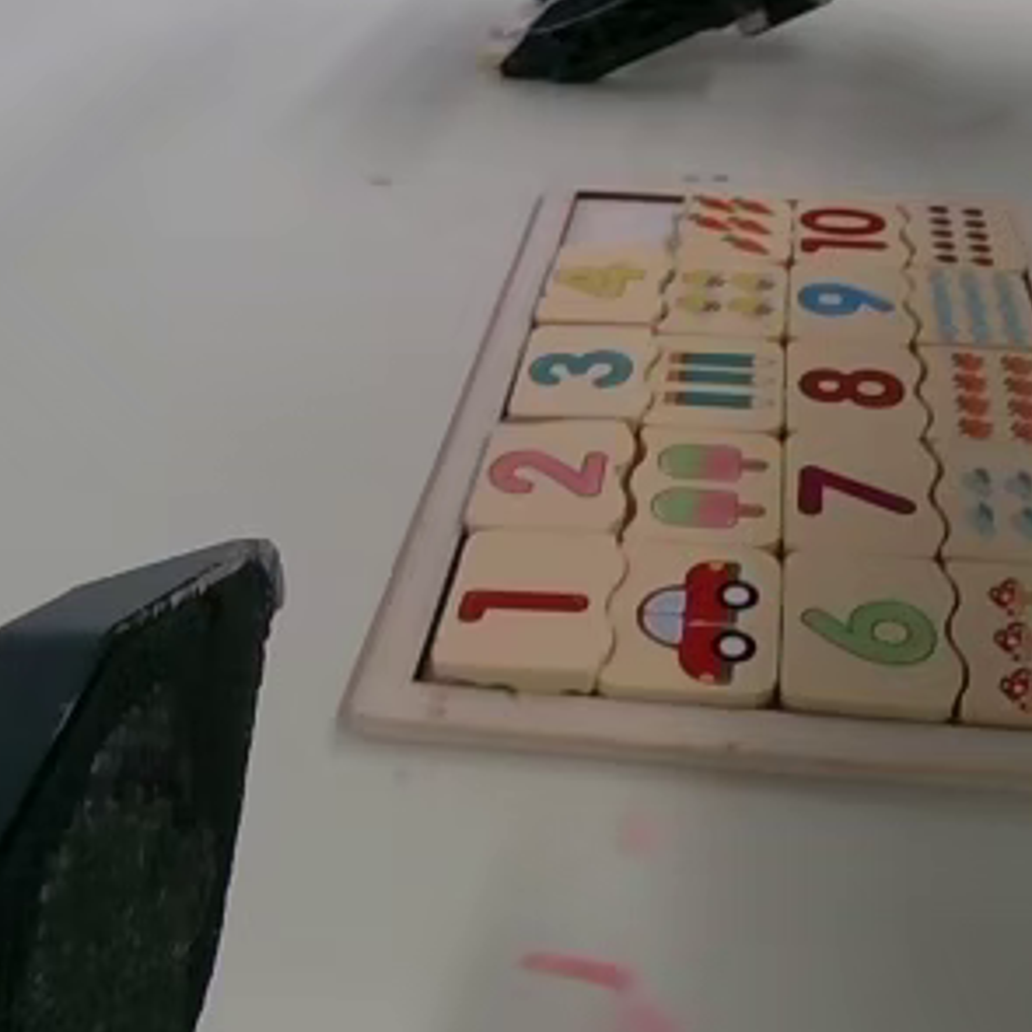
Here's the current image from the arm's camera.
required jaw opening for the number tile at pixel (869, 648)	1.0 in
the number tile at pixel (869, 648) depth estimate	8.7 in
the number tile at pixel (869, 648) distance from the puzzle board at pixel (781, 505)	1.6 in
